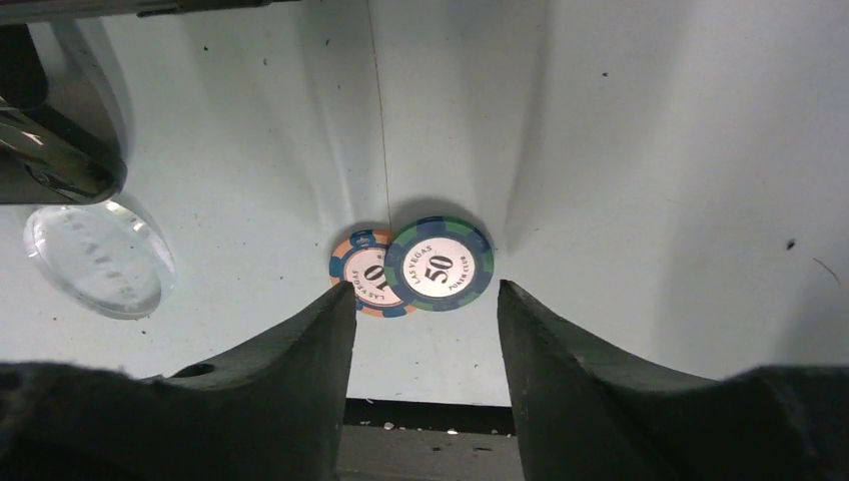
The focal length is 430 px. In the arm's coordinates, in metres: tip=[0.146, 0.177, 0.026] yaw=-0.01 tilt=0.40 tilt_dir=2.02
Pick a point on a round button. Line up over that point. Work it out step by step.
Round button: pixel (99, 263)
Spot straight below the gripper: (432, 272)
Error right in the image ≈ -0.140 m
Error up in the image ≈ -0.007 m (measured parallel to the ground, though from here the point appears above the landing spot)
Image right, in the arm's axes = (cos(yaw), sin(yaw)) = (cos(-0.01), sin(-0.01)) = (1.000, -0.010)
Image up, in the arm's axes = (-sin(yaw), cos(yaw)) = (0.010, 1.000)
Move = error right · image right + error up · image up = -0.140 · (1.000, -0.010) + (-0.007) · (0.010, 1.000) = (-0.140, -0.006) m
Target = tip + move = (0.146, 0.177) + (-0.140, -0.006) = (0.006, 0.171) m
Length of the move = √((-0.140)² + (-0.006)²) = 0.140 m
Lined up to begin with (within 0.02 m)? 0.140 ≥ 0.02, so no
